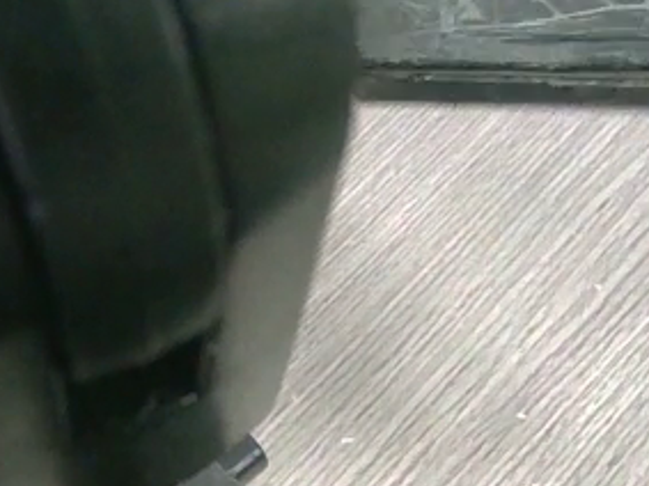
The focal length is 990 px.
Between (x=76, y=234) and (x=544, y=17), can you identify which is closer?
(x=76, y=234)

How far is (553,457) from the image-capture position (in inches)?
13.17

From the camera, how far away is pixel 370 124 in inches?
14.98

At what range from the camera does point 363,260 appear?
355 mm

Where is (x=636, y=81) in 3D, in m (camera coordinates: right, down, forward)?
(0.035, -0.019, 0.129)

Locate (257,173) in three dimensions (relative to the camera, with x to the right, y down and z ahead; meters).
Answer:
(-0.004, -0.004, 0.058)

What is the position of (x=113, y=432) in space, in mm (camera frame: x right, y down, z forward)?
(-14, 12, 63)

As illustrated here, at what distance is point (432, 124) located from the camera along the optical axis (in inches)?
15.16

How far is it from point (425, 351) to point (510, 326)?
0.031 m

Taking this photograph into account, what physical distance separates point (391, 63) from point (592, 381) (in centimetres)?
24.5

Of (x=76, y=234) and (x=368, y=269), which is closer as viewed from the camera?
(x=76, y=234)

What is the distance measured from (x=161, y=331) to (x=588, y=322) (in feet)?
1.035

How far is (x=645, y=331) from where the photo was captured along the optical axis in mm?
361

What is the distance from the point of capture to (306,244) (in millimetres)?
66

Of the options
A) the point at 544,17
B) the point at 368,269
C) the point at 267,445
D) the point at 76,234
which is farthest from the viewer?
the point at 368,269

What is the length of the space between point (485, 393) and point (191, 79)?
0.983 ft

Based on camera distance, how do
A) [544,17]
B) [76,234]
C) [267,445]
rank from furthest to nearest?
[267,445] → [544,17] → [76,234]

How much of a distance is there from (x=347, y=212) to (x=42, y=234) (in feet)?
1.027

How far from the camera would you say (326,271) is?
1.150 feet

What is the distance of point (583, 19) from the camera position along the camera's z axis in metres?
0.127

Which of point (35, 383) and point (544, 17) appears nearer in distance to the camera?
point (35, 383)

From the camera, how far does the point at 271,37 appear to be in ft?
0.179

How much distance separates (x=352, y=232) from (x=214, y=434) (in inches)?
11.37
